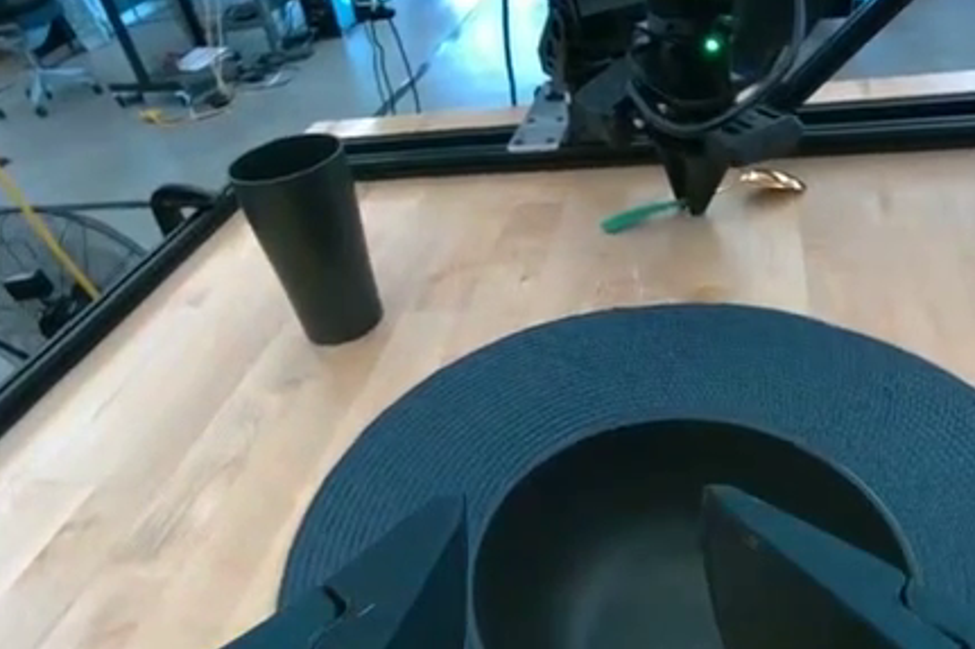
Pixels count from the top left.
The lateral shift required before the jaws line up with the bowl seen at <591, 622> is 0.02 metres right.
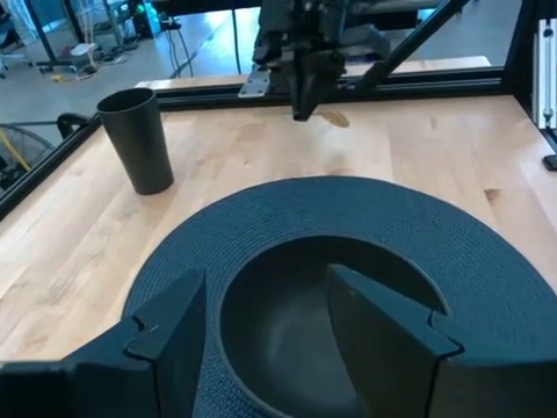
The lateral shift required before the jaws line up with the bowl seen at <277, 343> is 0.03 metres right.
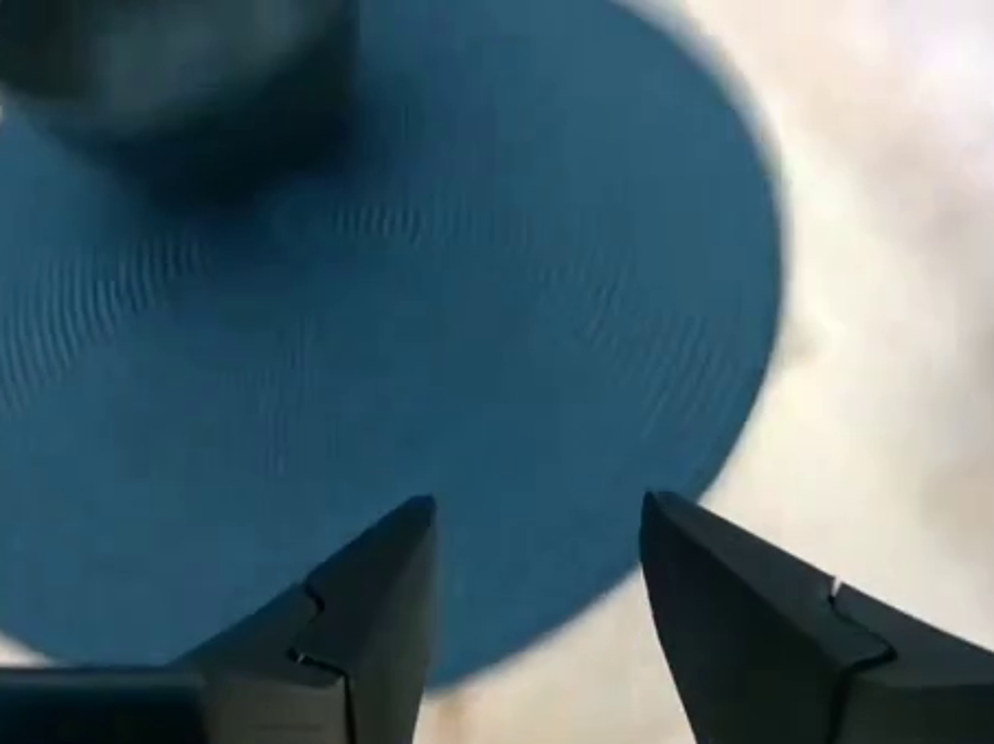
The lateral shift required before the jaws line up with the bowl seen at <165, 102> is 0.11 metres left.
